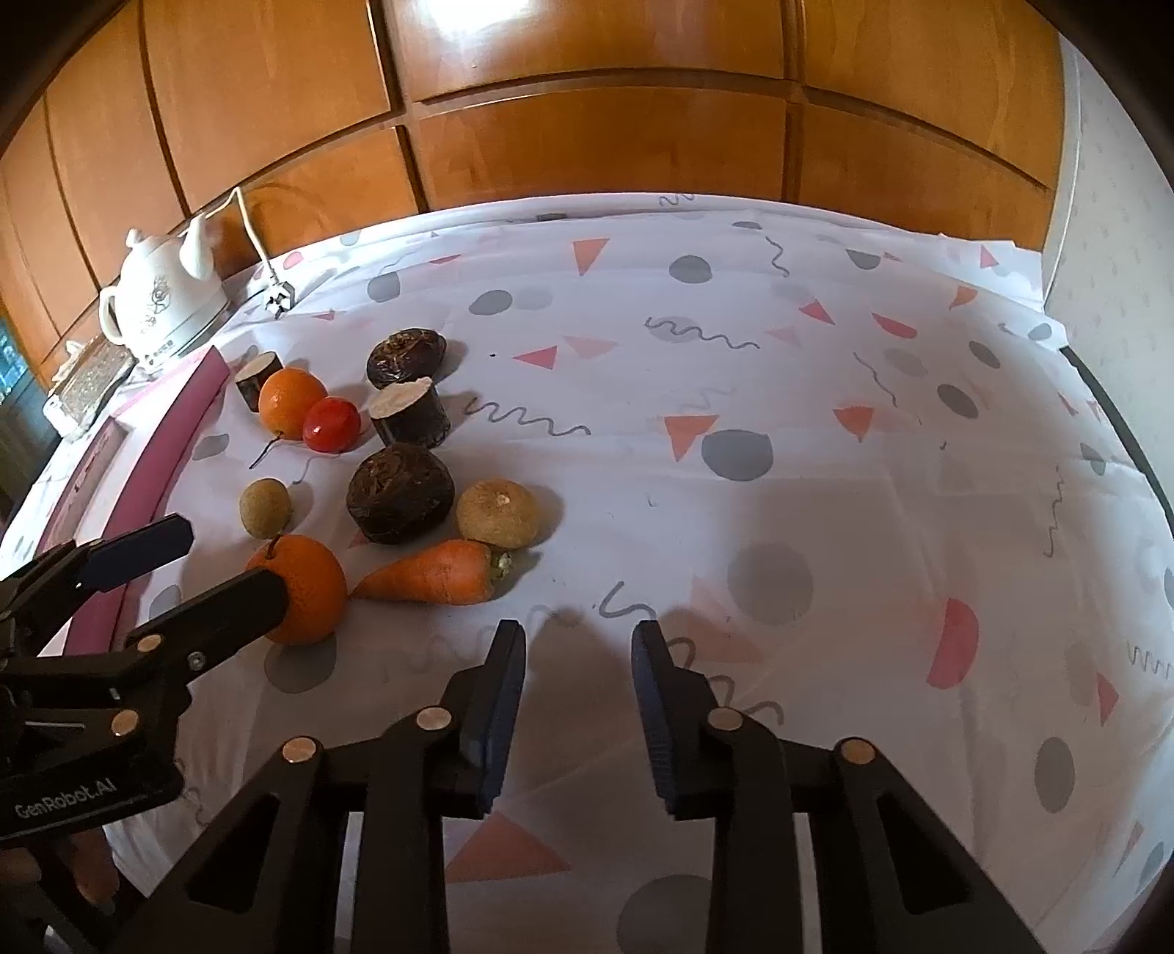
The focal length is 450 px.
I'm about to grab the tan round fruit @ column 495, row 511. How wide is it?
30 millimetres

Can you tell how far the small carrot @ column 454, row 571 is from the camera?
136 millimetres

Which would the camera see as farther away: the red tomato @ column 332, row 425 or the tan round fruit @ column 495, row 511?
the red tomato

In three-dimensional space, how far apart are the tan round fruit @ column 495, row 511 and the small carrot @ column 454, row 571?
24 millimetres

